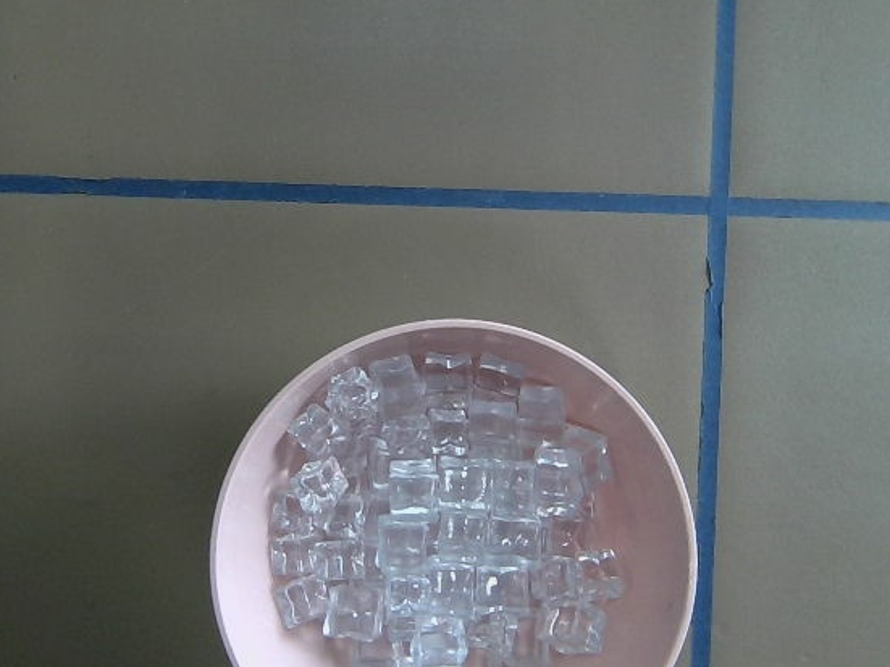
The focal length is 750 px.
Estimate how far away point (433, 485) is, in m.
0.35
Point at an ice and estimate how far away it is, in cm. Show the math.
Position in the image: (301, 601)
Opposite edges: (279, 609), (327, 590)
Apparent span = sqrt((327 - 279)^2 + (609 - 590)^2) = 52 px
Physical span ≈ 2.4 cm
Distance = focal length * physical span / apparent span = 750 * 2.4 / 52 = 34.6 cm
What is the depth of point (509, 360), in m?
0.35
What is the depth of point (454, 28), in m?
0.40
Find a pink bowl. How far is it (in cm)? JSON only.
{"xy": [646, 524], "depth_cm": 33.7}
